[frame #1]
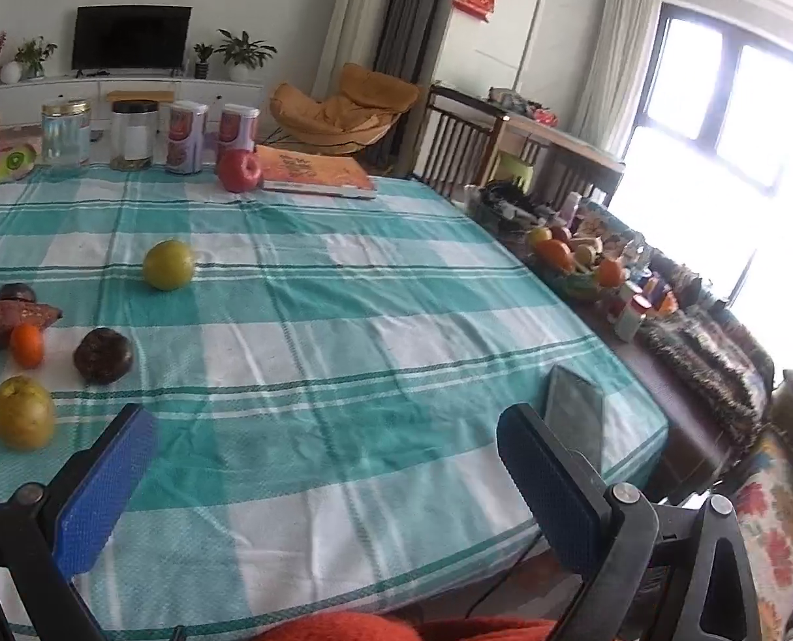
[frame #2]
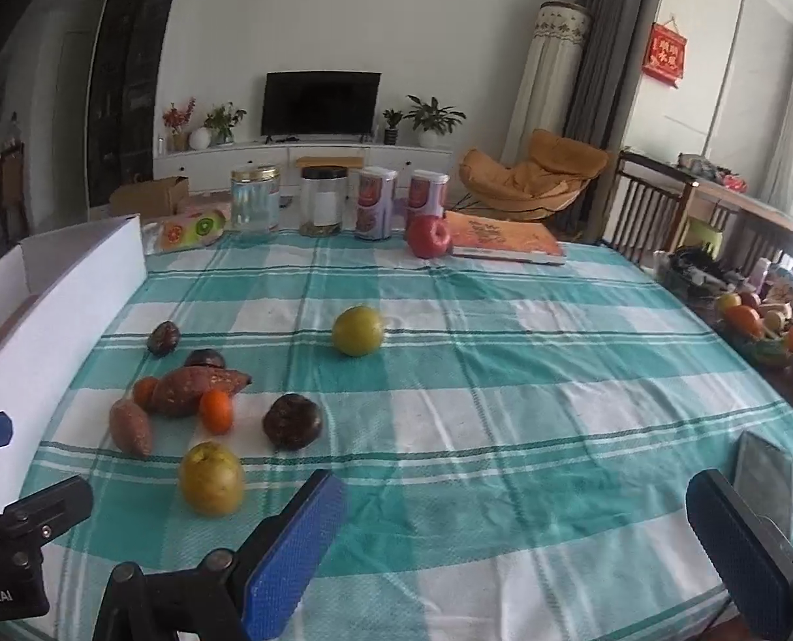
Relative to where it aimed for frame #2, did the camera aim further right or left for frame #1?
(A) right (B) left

(A) right

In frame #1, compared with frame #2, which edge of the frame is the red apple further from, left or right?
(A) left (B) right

(B) right

